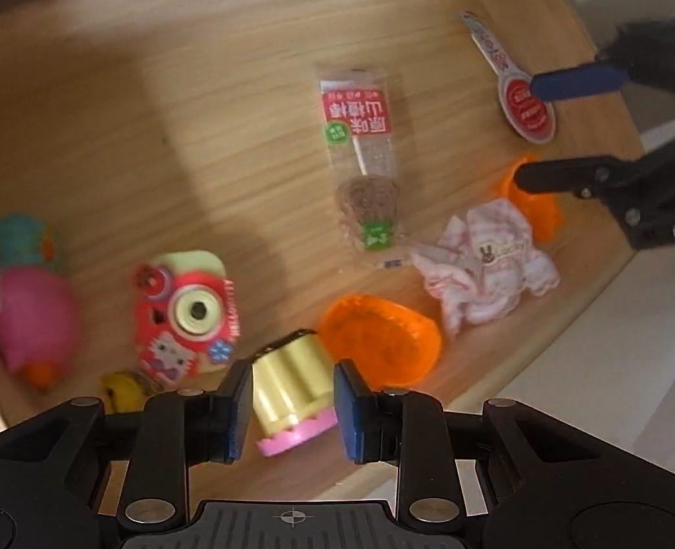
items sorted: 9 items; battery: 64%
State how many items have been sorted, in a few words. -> 9 items
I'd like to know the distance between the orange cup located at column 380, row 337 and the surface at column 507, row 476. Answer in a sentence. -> The straight-line distance between the orange cup located at column 380, row 337 and the surface at column 507, row 476 is 0.159 metres.
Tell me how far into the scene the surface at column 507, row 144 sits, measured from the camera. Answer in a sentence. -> In camera coordinates, the surface at column 507, row 144 has a depth of 0.318 metres.
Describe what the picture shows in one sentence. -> Black gripper jaws reach over a wooden surface scattered with small colourful items, including a gold cylinder with a pink rim, orange plastic pieces, a packaged snack and a pink-and-white cloth.
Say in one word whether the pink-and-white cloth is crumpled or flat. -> Crumpled
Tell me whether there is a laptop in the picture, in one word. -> No
